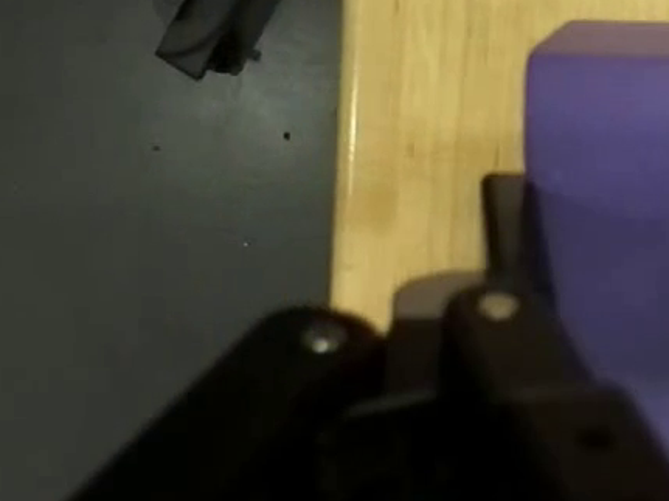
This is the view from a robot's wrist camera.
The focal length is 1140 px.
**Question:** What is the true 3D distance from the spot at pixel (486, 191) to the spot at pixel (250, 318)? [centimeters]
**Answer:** 130.6 centimeters

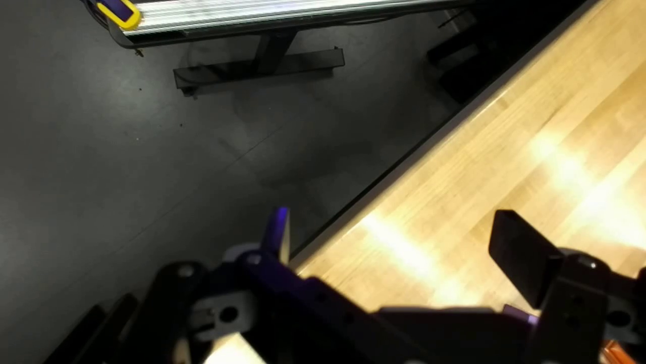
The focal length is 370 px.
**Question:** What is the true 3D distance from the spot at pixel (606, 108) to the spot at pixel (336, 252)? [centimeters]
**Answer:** 40.0 centimeters

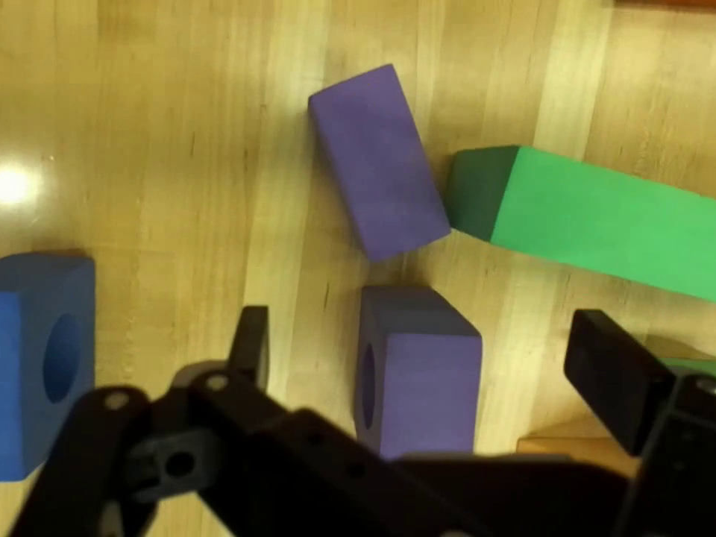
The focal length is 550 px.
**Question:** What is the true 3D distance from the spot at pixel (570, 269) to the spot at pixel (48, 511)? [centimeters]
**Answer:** 27.1 centimeters

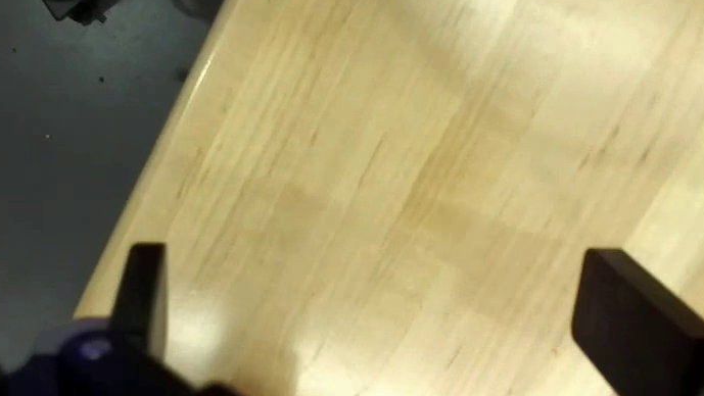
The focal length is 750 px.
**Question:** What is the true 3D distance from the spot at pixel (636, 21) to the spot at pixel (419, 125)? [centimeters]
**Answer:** 8.5 centimeters

